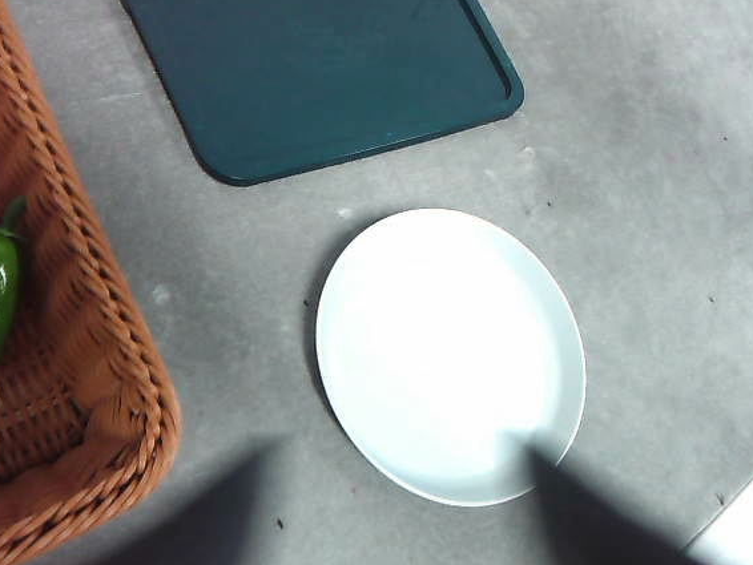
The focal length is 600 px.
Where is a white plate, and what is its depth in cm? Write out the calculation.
Location: (447, 356)
Edge pixels: (344, 247), (529, 439)
Size in pixels = sqrt((529 - 344)**2 + (439 - 247)**2) = 267 px
Real size ~ 16.9 cm
Distance = focal length * real size / size in pixels = 600 * 16.9 / 267 = 38.0 cm
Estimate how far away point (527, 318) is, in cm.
41.8
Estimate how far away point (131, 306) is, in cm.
26.1
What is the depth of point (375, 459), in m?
0.34
